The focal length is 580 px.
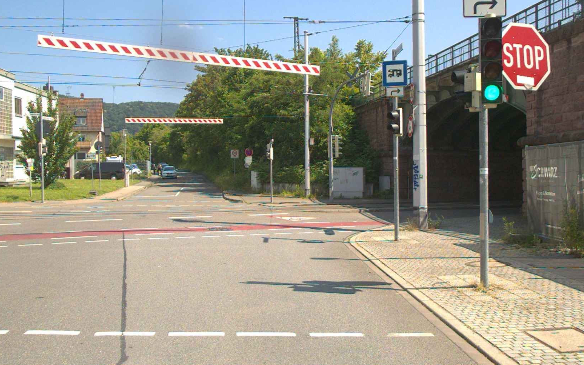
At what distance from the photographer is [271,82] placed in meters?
41.3

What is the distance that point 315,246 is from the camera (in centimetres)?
1323

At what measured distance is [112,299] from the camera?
7.14m

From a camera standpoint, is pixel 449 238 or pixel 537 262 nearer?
pixel 537 262

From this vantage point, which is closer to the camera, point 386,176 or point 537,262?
point 537,262

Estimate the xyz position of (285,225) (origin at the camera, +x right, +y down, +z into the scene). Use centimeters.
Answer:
(-21, 127, 1773)

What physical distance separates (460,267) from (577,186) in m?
2.91

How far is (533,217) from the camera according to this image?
40.7 ft

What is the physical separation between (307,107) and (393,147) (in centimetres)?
564

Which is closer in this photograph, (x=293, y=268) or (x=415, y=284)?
(x=415, y=284)

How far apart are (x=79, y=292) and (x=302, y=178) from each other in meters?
28.7

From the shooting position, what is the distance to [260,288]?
26.7 ft

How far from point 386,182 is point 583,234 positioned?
23901 mm

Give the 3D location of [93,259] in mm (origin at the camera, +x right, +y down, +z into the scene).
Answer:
(-3609, 1329, 10440)

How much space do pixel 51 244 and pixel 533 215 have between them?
1047 cm

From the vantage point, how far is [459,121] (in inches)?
1319

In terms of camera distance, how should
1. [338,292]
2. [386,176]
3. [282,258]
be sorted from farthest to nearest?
[386,176], [282,258], [338,292]

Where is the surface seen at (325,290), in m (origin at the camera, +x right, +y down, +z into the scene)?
(0.46, 1.42, 7.98)

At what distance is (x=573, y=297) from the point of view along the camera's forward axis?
23.3ft

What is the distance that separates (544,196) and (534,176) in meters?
0.51

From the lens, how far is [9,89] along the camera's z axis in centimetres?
4303

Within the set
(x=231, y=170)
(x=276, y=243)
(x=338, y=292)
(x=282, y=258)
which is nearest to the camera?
(x=338, y=292)

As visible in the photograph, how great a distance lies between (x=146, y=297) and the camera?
7.32m
